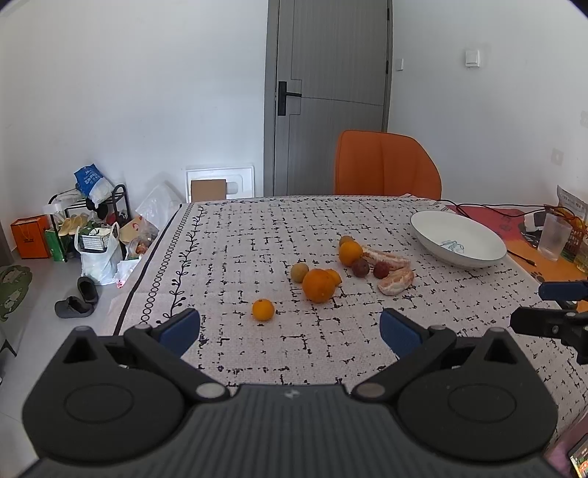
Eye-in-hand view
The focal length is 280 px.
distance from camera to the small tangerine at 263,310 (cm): 30.3
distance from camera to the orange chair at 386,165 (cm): 99.1
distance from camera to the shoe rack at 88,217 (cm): 156.5
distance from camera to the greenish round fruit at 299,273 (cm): 36.9
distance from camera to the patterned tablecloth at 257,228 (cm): 51.4
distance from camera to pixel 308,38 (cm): 143.5
